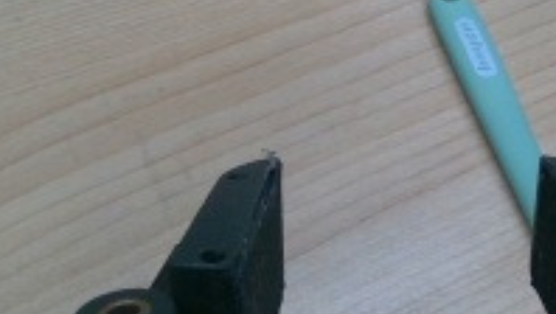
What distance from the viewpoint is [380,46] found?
0.198 metres

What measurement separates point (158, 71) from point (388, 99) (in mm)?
73

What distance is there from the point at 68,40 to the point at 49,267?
79 mm

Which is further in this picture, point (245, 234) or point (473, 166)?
point (473, 166)

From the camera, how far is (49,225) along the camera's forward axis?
0.174 m

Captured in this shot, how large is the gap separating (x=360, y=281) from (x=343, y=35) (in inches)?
3.34

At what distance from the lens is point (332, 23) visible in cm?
20.4

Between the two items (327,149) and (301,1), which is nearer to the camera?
(327,149)

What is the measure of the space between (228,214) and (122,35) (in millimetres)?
138

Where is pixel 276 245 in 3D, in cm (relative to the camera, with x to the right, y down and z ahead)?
(0.0, 1.4, 9.9)

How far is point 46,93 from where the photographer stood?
19.7 centimetres

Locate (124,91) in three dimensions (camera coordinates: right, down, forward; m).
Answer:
(-0.046, -0.020, 0.195)

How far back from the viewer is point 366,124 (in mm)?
182

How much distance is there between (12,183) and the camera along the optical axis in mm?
181

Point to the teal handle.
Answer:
(481, 74)

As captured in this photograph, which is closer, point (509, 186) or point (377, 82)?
point (509, 186)

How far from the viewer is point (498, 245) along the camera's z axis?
0.524ft

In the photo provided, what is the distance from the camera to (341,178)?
174mm
